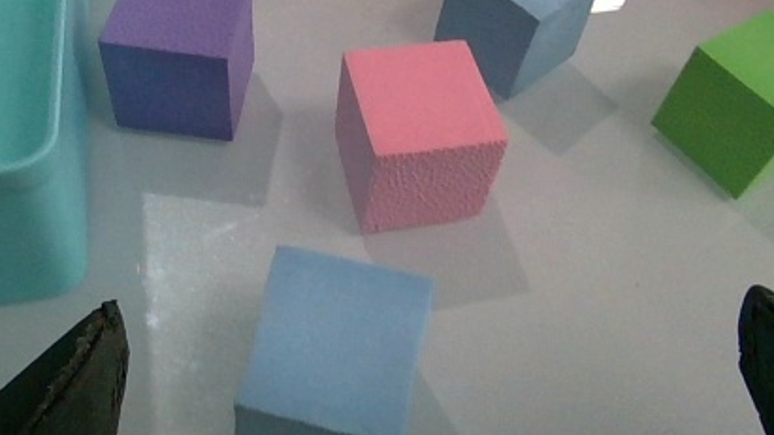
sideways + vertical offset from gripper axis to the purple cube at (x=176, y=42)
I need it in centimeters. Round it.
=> Move 8 centimeters to the left and 6 centimeters down.
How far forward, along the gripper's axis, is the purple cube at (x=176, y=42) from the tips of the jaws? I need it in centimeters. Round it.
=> 23 centimeters ahead.
